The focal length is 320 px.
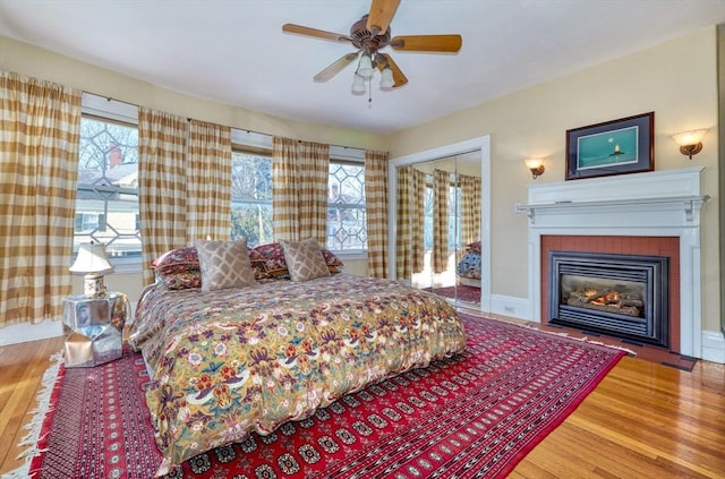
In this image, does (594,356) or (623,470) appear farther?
(594,356)

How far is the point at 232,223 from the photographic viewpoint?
14.3 ft

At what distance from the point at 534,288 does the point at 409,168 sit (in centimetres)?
270

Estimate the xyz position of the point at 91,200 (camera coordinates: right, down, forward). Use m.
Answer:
(-2.81, -0.40, 3.36)

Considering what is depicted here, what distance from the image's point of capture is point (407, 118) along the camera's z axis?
4.84 m

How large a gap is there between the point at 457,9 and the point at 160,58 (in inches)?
107

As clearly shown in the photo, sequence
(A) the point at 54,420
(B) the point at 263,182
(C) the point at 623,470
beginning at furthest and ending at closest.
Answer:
(B) the point at 263,182, (A) the point at 54,420, (C) the point at 623,470

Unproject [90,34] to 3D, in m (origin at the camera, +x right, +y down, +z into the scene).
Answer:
(-2.30, -1.73, 2.74)

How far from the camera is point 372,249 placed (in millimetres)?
5477

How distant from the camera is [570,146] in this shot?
3.46 metres

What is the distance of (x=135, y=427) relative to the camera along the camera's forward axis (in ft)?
5.53

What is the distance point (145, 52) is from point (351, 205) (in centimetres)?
328

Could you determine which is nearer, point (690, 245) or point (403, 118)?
point (690, 245)

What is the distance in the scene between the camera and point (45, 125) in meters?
2.96

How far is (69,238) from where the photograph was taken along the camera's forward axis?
310cm

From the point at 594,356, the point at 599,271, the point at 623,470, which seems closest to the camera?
the point at 623,470

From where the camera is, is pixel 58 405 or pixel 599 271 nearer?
pixel 58 405

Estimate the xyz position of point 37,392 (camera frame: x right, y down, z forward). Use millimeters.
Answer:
(-2057, 969, 2055)

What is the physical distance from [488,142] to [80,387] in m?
4.63

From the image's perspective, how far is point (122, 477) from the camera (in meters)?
1.34

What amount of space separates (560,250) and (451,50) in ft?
8.12

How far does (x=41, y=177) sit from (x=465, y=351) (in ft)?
13.4

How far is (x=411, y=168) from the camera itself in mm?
5367
